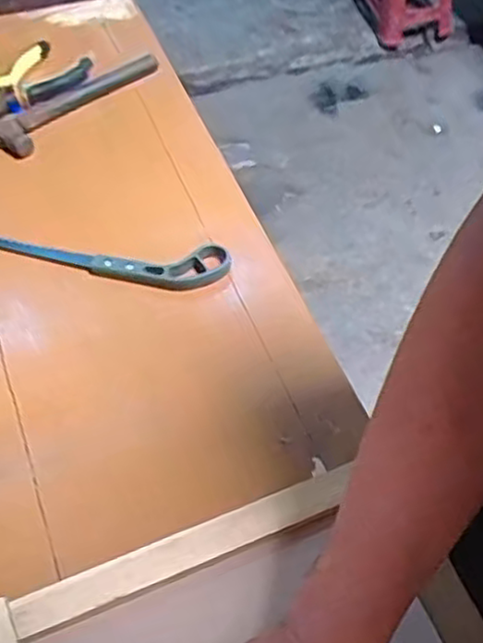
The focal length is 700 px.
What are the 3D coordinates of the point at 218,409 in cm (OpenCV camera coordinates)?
(-1.8, 7.2, 56.3)

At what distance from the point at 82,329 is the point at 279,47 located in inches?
77.50

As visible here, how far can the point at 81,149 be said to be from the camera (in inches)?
30.20

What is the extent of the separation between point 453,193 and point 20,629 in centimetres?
176.0

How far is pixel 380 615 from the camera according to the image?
1.034 ft

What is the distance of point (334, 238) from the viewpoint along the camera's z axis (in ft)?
6.033

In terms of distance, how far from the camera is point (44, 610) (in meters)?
0.429

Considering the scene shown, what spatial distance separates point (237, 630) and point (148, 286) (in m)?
0.309

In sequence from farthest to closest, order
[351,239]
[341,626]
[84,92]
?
[351,239], [84,92], [341,626]

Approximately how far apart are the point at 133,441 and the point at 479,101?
1.937 m

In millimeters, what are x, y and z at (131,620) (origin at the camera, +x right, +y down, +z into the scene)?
(-71, 191, 430)

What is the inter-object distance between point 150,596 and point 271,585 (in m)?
0.079

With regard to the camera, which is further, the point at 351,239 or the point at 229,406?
the point at 351,239

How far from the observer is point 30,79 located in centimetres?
80.0

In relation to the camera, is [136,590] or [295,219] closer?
[136,590]

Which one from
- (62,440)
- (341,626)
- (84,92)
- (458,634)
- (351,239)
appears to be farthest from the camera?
(351,239)

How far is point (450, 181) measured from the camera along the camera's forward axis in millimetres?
1979

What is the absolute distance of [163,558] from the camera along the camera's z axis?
44.9cm

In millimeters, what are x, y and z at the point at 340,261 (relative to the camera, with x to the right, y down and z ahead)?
(251, -141, 1786)

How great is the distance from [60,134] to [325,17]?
6.221 feet

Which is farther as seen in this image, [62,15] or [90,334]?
[62,15]

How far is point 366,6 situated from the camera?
2.455 metres

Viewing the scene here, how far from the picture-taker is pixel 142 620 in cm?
43.0
